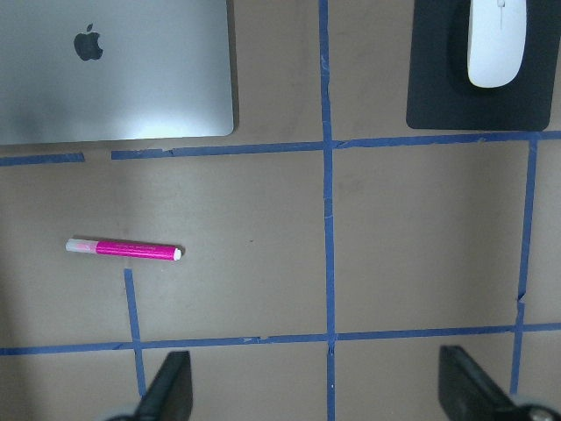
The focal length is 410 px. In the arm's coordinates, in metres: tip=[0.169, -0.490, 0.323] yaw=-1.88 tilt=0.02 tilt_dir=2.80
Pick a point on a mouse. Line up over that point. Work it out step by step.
Mouse: pixel (497, 21)
Where the gripper would land: (293, 223)
Error right in the image ≈ 0.215 m
Error up in the image ≈ 0.215 m
Image right, in the arm's axes = (cos(yaw), sin(yaw)) = (cos(-1.88), sin(-1.88)) = (-0.304, -0.953)
Image up, in the arm's axes = (-sin(yaw), cos(yaw)) = (0.953, -0.304)
Move = error right × image right + error up × image up = 0.215 × (-0.304, -0.953) + 0.215 × (0.953, -0.304) = (0.140, -0.270) m
New position = tip + move = (0.169, -0.490) + (0.140, -0.270) = (0.309, -0.760) m
Length of the move = √(0.140² + (-0.270)²) = 0.304 m
Already lined up (within 0.02 m)? 0.304 ≥ 0.02, so no
